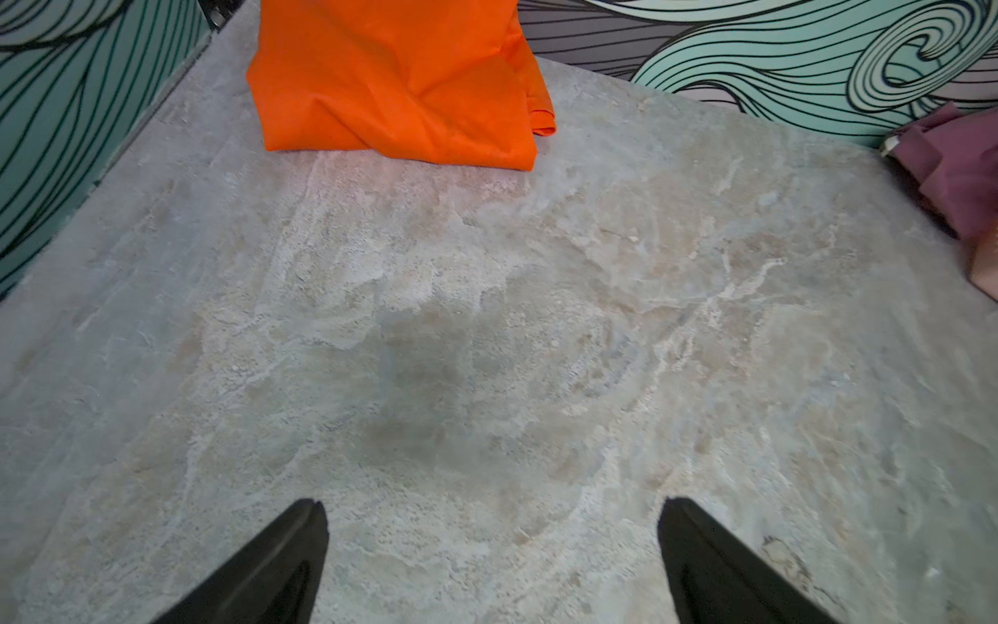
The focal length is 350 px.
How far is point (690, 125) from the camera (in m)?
0.380
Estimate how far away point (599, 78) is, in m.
0.390
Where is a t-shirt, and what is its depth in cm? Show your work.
Location: (398, 81)
Endpoints: (249, 85), (545, 85)
Size in the image = 545 - 249 = 296 px
Real size: about 23.5 cm
Depth = focal length * real size / size in the image = 350 * 23.5 / 296 = 27.8 cm
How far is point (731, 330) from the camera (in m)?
0.273
